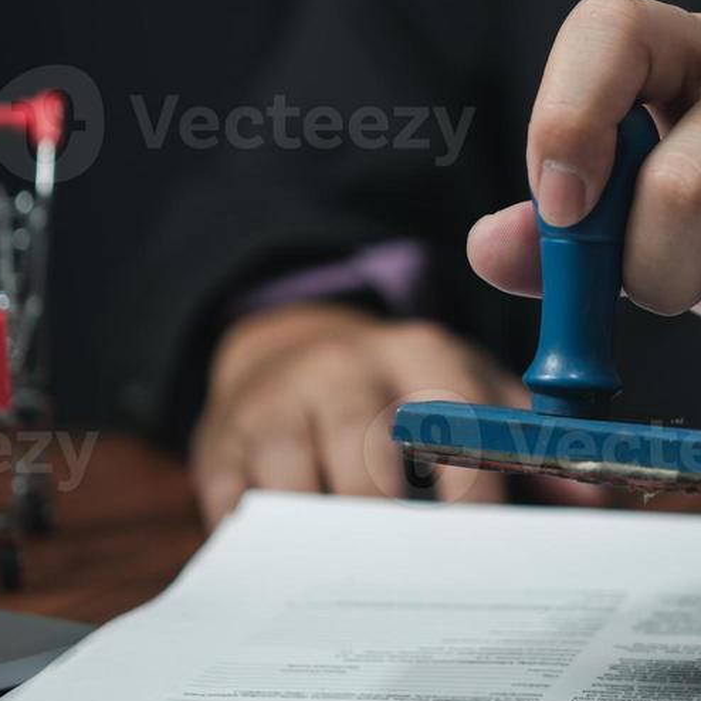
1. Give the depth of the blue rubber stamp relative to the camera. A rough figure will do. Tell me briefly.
Maybe 569 mm.
